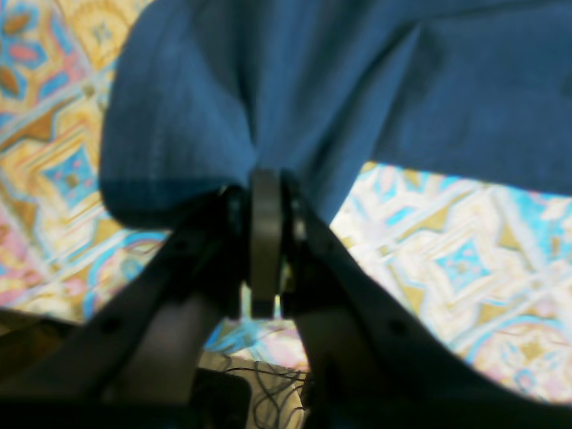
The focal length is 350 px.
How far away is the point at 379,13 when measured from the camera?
0.206 m

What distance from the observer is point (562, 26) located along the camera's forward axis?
21.9 cm

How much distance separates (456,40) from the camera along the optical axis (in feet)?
0.702

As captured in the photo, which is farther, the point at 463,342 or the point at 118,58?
the point at 463,342

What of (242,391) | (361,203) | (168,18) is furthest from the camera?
(242,391)

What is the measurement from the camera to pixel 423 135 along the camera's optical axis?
0.217 meters

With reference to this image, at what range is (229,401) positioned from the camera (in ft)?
3.271

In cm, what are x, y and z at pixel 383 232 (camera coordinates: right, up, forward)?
(6.1, -1.1, 22.5)

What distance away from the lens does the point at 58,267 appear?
20.4 centimetres

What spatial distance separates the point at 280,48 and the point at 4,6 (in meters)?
0.161

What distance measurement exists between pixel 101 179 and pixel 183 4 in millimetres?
109

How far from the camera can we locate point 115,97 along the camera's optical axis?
0.630ft

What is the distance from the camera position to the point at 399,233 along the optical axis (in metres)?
0.226

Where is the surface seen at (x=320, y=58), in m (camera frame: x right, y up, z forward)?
(0.019, 0.090, 0.203)

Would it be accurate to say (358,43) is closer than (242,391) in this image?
Yes

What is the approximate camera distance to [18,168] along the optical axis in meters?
0.196

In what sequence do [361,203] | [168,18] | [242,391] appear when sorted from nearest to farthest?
[168,18] < [361,203] < [242,391]

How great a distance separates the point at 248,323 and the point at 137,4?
20.2 cm

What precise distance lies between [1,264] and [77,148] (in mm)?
85

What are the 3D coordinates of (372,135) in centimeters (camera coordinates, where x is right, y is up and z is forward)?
(5.1, 4.7, 21.2)

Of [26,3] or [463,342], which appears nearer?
[26,3]

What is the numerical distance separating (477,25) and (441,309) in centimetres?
17.6

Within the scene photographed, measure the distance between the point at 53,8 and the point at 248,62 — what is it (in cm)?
11.9
